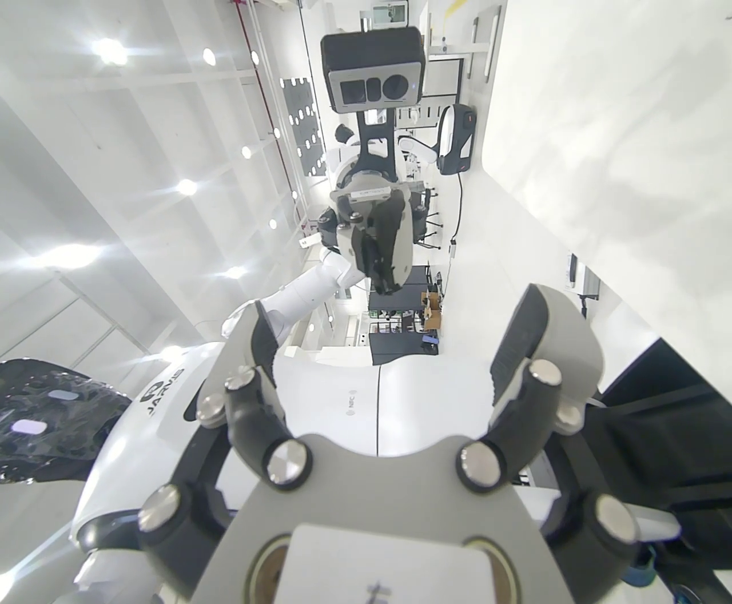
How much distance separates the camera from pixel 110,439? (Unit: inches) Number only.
14.1

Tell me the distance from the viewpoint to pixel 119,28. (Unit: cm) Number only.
368.7

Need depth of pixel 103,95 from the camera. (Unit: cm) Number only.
357.5

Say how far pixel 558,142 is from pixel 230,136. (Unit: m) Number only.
6.780

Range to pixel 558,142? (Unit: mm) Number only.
347

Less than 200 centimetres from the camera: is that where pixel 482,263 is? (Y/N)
N

